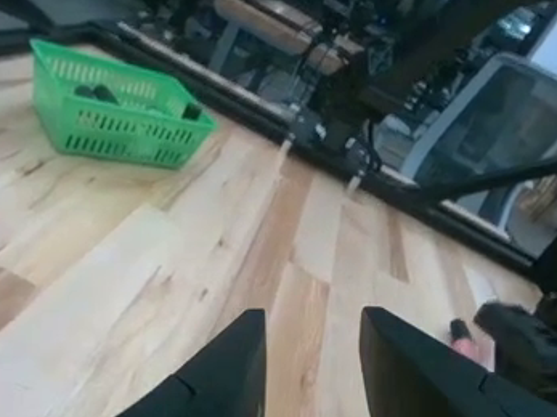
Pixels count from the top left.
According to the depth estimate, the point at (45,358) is 10.2 inches from the camera.
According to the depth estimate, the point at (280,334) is 14.5 inches from the camera.
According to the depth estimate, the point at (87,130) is 17.0 inches from the camera.
